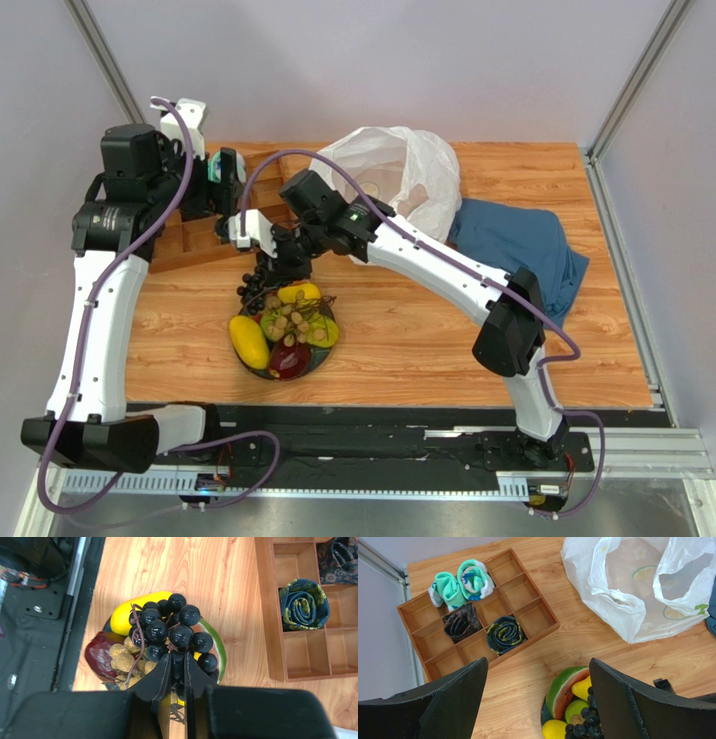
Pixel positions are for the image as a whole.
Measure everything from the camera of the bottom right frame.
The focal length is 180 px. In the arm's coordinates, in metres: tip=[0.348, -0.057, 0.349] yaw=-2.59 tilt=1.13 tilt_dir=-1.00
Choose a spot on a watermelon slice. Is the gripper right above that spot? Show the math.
Watermelon slice: at (563, 688)
Where the gripper would land: (542, 680)
Gap right in the image ≈ 0.050 m
Gap up in the image ≈ -0.020 m
Image right, in the arm's axes = (cos(yaw), sin(yaw)) = (cos(-2.59), sin(-2.59)) = (-0.852, -0.524)
Image up, in the arm's axes = (-sin(yaw), cos(yaw)) = (0.524, -0.852)
Move = gap right * image right + gap up * image up = 0.050 * (-0.852, -0.524) + (-0.020) * (0.524, -0.852) = (-0.053, -0.009) m
New position = tip + move = (0.348, -0.057) + (-0.053, -0.009) = (0.295, -0.066) m
Distance to move = sqrt((-0.053)^2 + (-0.009)^2) = 0.054 m
Lined up (within 0.02 m)? 0.054 >= 0.02, so no
